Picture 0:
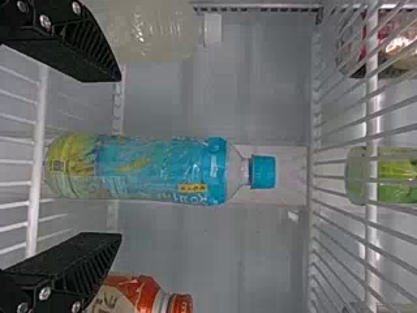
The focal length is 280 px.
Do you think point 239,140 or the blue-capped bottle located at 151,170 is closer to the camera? the blue-capped bottle located at 151,170
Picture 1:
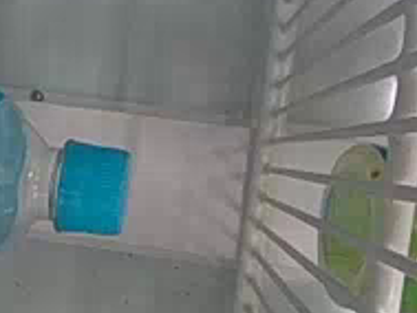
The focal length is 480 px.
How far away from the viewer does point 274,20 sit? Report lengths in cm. 30.3 centimeters
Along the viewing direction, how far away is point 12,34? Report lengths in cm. 30.2 centimeters
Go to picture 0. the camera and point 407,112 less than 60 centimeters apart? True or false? true
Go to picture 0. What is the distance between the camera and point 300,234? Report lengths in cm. 40.0 centimeters
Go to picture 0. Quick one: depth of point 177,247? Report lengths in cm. 41.6 centimeters
